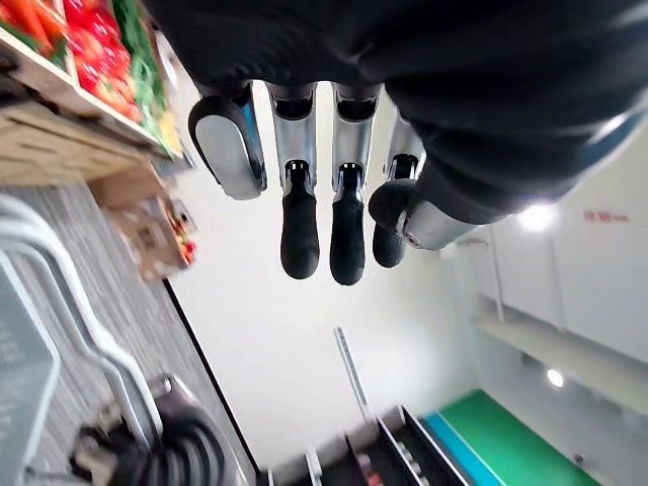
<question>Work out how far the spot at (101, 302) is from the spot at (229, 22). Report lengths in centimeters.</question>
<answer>About 162.1 centimetres</answer>
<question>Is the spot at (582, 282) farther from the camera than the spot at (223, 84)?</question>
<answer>Yep</answer>
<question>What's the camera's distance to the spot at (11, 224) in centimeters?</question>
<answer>About 16.3 centimetres</answer>
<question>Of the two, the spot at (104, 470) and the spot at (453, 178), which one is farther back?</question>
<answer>The spot at (104, 470)</answer>
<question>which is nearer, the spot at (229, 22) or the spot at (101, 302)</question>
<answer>The spot at (229, 22)</answer>
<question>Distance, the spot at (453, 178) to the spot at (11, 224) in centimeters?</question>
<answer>About 22.0 centimetres</answer>
